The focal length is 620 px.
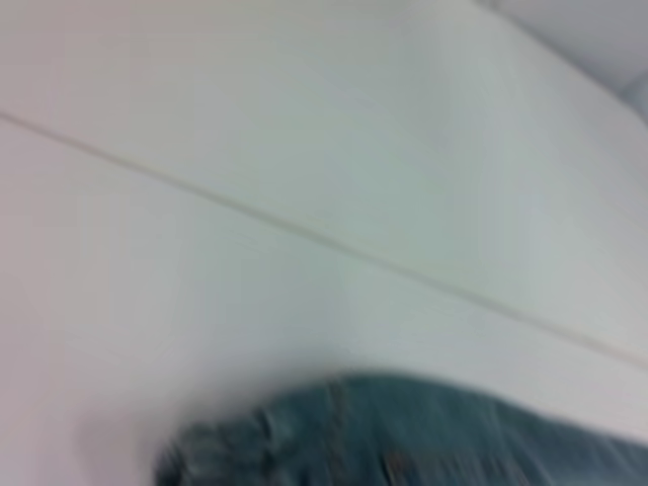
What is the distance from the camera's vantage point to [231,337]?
1.035 ft

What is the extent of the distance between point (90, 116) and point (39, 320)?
13.3cm

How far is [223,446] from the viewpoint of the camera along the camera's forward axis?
24.7 centimetres

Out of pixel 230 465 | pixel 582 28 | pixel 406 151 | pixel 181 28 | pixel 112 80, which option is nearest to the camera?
pixel 230 465

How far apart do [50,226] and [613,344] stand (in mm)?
480

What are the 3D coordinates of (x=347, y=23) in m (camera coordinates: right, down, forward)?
(0.031, -0.220, 0.615)

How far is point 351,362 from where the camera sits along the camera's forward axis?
0.354 meters

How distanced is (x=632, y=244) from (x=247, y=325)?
0.570m

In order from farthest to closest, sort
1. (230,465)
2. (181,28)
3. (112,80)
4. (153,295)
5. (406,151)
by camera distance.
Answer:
1. (406,151)
2. (181,28)
3. (112,80)
4. (153,295)
5. (230,465)

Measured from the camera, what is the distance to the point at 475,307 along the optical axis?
0.462 m

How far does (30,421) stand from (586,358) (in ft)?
1.416

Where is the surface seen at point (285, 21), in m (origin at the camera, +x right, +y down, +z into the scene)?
(-0.028, -0.196, 0.541)

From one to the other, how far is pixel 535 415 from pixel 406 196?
18.7 cm

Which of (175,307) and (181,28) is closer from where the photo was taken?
(175,307)

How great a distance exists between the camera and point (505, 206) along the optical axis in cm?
58.9

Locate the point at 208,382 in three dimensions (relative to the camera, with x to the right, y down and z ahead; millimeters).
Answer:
(-52, 65, 293)

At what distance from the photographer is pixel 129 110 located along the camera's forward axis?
36.7cm

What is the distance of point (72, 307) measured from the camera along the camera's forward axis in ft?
0.905

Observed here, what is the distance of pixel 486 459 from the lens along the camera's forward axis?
0.360 m

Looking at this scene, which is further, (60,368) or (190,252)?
(190,252)

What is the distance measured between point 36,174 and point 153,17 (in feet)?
0.590

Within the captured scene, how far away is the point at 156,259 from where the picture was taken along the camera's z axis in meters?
0.317

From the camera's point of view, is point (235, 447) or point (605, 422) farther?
point (605, 422)
